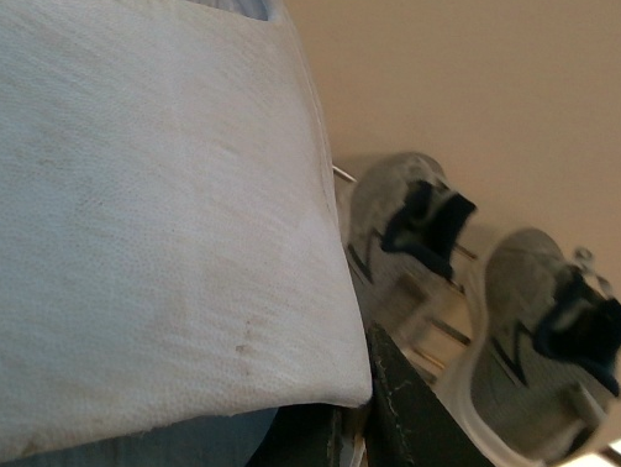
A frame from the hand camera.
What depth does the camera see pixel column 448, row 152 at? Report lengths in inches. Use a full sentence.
The camera is separated from pixel column 448, row 152 by 17.6 inches.
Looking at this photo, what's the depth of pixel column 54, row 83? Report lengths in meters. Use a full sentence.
The camera sees pixel column 54, row 83 at a depth of 0.064 meters.
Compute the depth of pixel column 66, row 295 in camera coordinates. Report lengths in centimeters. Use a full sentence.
The z-distance from the camera to pixel column 66, row 295 is 5.7 centimeters.
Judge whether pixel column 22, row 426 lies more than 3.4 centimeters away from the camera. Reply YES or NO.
YES
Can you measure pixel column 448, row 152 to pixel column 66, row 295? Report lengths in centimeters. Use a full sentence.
Measured point to point, pixel column 448, row 152 and pixel column 66, row 295 are 42.7 centimeters apart.
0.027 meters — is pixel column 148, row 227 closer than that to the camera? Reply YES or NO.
NO
